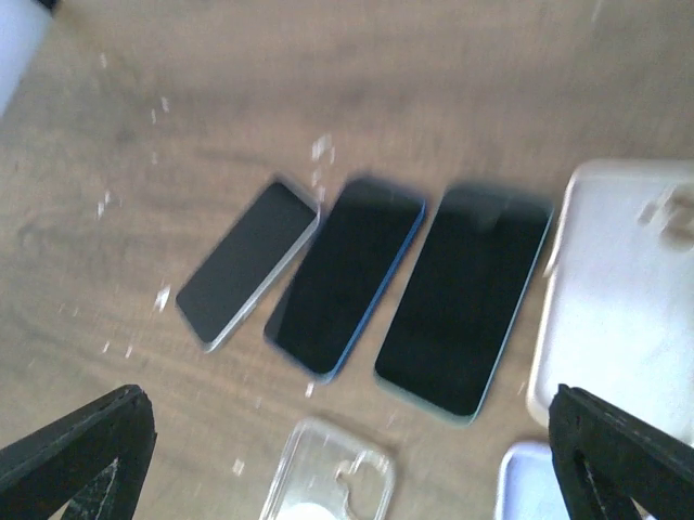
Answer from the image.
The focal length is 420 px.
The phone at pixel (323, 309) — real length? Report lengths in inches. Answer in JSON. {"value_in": 5.7}
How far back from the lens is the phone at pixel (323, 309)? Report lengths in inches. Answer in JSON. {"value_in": 12.0}
